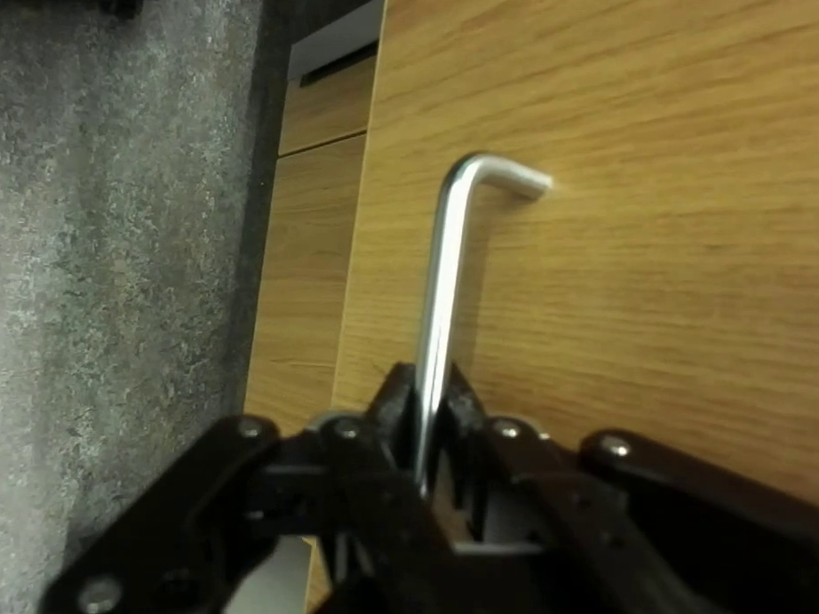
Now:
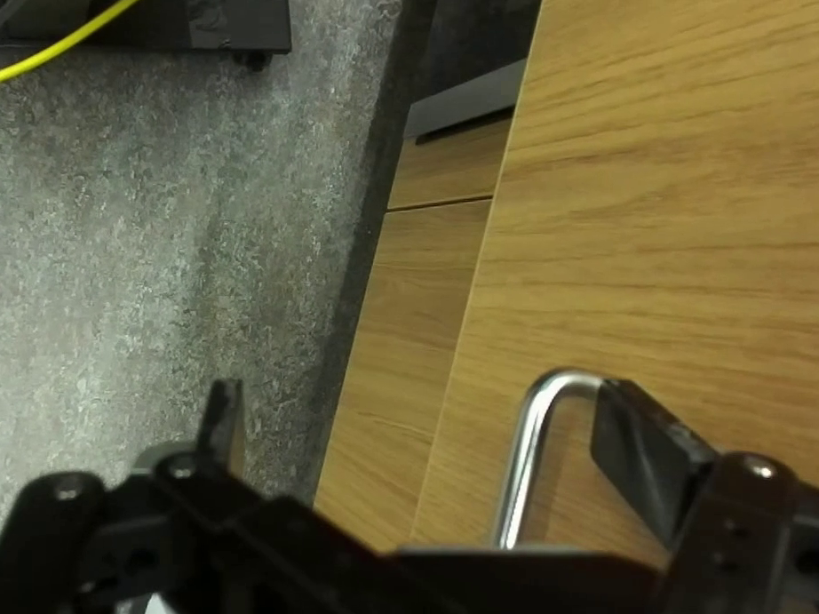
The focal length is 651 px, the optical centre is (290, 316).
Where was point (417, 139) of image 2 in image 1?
[301, 81]
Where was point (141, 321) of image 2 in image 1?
[33, 293]
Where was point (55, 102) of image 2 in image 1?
out of view
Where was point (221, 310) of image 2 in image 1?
[119, 275]
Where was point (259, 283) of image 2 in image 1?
[156, 243]
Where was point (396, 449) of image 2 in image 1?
[315, 387]
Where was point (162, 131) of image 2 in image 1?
[31, 87]
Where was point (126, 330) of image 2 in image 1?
[17, 304]
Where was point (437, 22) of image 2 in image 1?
out of view
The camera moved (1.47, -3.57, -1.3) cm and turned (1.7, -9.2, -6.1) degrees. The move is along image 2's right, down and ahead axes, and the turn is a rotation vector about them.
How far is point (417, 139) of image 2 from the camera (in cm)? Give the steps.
Same point in image 1: (301, 81)
Lens distortion: small
With the camera's turn undone = (301, 81) rotated by (-1.7, 9.2, 6.1) degrees = (430, 107)
Shift in y = 107 − 139 = -32 px
Pixels from centre = 107 − 316 = -209 px
Depth = (focal length × move down − pixels from centre × move ahead) / shift = (651 × (-3.57) − (-209) × (-1.3)) / (-32) = (-2324.07 − 271.7) / (-32) = -2595.77 / (-32) = 81.1 cm
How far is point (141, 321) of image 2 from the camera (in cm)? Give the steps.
Same point in image 1: (33, 293)
Lens distortion: small
With the camera's turn undone = (33, 293) rotated by (-1.7, 9.2, 6.1) degrees = (150, 293)
Shift in y = 293 − 321 = -28 px
Pixels from centre = 293 − 316 = -23 px
Depth = (focal length × move down − pixels from centre × move ahead) / shift = (651 × (-3.57) − (-23) × (-1.3)) / (-28) = (-2324.07 − 29.9) / (-28) = -2353.97 / (-28) = 84.1 cm
